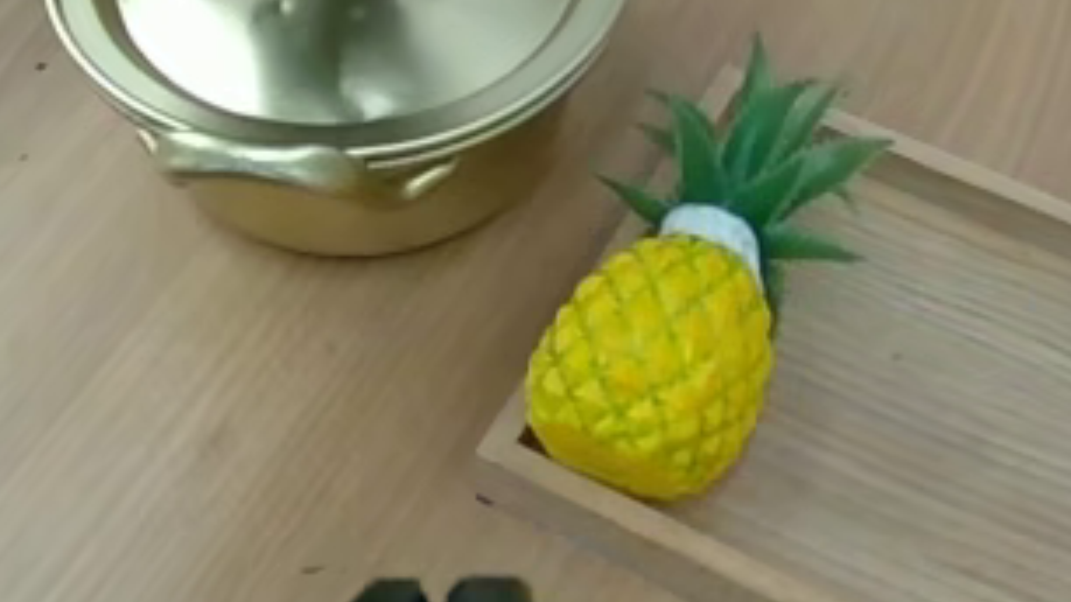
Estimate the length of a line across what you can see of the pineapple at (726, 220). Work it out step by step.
Actual size ≈ 11.9 cm
Edge pixels: (587, 473), (804, 81)
Size in the image = √((804 − 587)² + (473 − 81)²) = 448 px
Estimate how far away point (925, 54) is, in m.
0.482
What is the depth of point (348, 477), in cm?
37.8
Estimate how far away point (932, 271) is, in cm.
41.6
